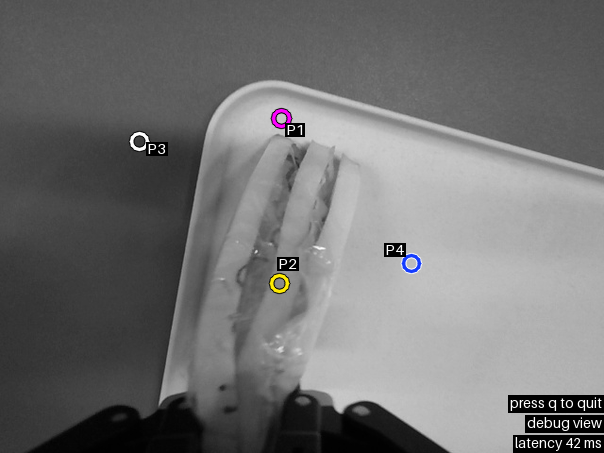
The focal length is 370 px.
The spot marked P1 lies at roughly 194 mm from the camera.
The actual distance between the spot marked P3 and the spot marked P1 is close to 77 mm.
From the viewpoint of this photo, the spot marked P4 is 216 mm away.
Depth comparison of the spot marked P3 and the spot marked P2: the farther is the spot marked P3.
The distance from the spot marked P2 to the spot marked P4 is 108 mm.
